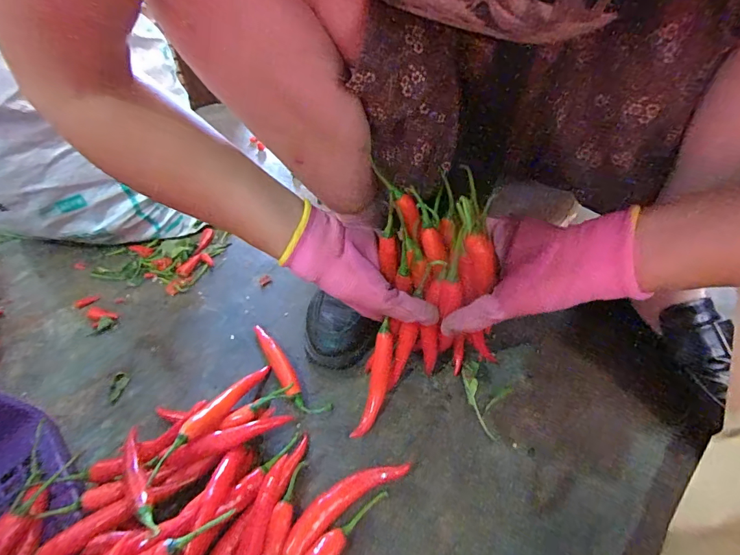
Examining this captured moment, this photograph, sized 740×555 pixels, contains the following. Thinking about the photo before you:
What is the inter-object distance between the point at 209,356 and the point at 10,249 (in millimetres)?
503

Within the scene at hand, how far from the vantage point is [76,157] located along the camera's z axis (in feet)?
1.820

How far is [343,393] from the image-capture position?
16.74 inches

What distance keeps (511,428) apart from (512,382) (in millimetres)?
49

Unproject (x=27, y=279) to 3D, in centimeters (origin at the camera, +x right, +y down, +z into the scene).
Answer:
(-52.8, 0.4, 63.1)

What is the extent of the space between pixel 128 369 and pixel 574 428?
1.597ft

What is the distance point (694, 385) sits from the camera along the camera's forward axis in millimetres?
361

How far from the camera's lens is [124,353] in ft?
1.652

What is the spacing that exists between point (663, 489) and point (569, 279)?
199 millimetres

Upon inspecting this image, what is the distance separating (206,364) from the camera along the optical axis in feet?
1.557

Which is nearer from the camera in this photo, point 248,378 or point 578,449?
point 578,449

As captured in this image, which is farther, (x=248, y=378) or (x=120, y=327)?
(x=120, y=327)

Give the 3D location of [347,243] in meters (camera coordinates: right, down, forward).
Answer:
(-0.020, -0.030, 0.359)

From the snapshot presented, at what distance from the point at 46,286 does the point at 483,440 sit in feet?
2.137

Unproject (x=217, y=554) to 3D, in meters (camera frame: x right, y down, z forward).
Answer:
(-0.119, 0.216, 0.319)

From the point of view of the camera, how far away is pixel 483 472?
364 mm

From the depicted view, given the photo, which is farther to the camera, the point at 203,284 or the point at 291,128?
the point at 203,284

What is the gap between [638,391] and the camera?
38.0 cm

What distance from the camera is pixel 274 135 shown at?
1.138 feet

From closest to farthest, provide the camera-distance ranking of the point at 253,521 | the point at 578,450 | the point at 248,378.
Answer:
the point at 253,521 < the point at 578,450 < the point at 248,378

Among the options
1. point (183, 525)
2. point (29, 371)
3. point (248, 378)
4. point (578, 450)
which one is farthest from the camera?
point (29, 371)

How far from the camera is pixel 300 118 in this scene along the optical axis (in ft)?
1.106

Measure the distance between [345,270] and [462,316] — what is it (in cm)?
10.7
